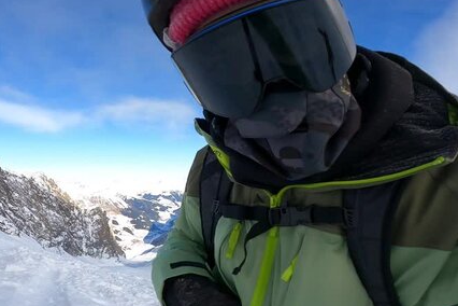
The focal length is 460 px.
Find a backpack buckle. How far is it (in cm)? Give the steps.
Pixel: (289, 216)
Endpoints: (269, 217), (311, 214)
Span in the image = √((311 - 269)² + (217 - 214)²) = 42 px
Actual span ≈ 5.2 cm
Depth = focal length × actual span / span in the image = 460 × 5.2 / 42 = 57.0 cm
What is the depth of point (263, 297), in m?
0.605
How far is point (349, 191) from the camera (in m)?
0.551
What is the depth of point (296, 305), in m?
0.561
